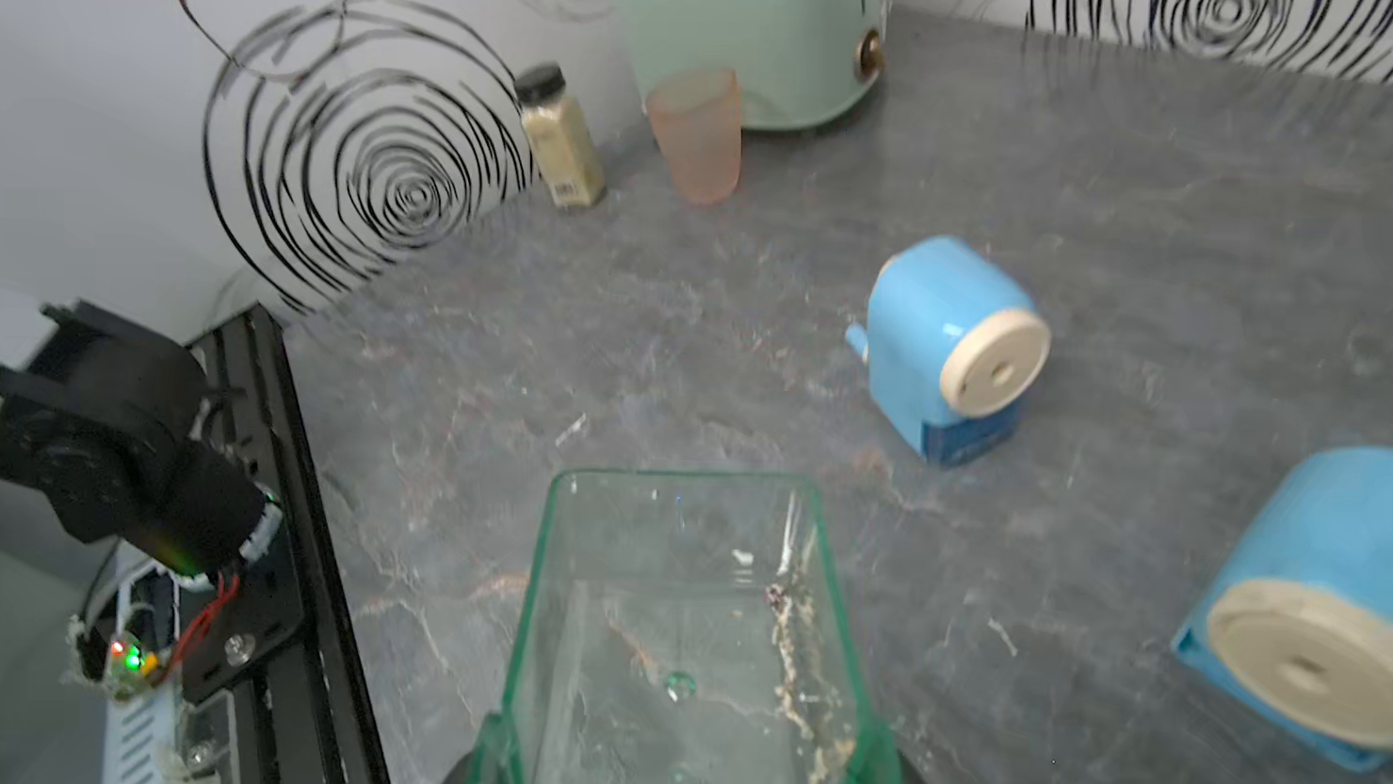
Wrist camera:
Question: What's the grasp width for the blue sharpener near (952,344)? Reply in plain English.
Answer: Somewhere near 8.6 cm.

